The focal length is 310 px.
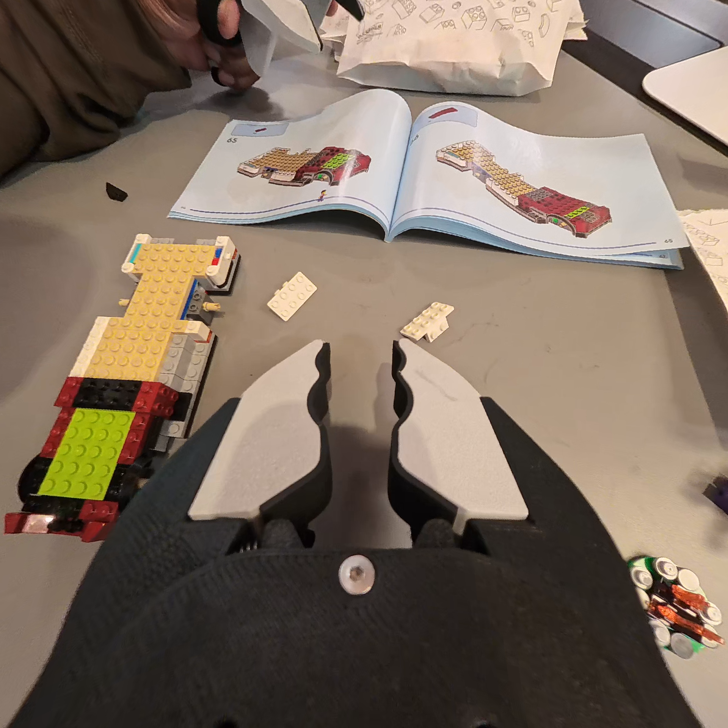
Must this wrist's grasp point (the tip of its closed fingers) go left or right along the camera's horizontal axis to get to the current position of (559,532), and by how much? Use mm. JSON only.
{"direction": "right", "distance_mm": 39}

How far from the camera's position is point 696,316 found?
0.593 ft

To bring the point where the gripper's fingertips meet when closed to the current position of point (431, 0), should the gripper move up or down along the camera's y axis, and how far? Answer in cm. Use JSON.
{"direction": "up", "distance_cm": 30.6}

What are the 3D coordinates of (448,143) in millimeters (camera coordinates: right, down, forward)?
(61, -160, 222)

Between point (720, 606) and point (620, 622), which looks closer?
point (620, 622)

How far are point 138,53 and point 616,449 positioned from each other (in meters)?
0.447

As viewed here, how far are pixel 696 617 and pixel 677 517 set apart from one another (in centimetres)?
3.8

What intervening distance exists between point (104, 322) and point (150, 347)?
3.7cm

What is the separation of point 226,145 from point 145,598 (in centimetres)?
34.1

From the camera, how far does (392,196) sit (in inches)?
8.66

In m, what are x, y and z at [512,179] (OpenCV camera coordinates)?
(0.109, -0.135, 0.224)

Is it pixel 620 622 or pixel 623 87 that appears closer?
pixel 620 622

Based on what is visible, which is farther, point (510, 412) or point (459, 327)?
point (459, 327)

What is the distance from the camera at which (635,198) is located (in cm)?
21.0

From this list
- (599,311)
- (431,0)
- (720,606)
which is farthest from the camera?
(431,0)

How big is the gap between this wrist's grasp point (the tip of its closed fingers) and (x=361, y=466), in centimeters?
6.4

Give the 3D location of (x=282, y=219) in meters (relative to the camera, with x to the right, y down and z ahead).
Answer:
(-0.063, -0.112, 0.237)

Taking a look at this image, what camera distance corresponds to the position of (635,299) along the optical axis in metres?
0.188

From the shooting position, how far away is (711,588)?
0.423 ft

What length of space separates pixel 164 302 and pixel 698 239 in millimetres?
337

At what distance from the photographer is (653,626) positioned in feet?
0.394

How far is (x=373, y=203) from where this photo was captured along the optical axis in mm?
204

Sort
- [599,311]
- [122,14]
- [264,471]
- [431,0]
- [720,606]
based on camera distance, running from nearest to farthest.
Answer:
[264,471] → [720,606] → [599,311] → [122,14] → [431,0]

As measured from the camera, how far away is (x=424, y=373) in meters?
0.105

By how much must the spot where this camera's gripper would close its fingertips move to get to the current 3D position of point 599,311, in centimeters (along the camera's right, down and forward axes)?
(14.5, -2.3, 4.2)

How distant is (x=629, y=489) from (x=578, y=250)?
0.479 feet

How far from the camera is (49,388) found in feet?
0.621
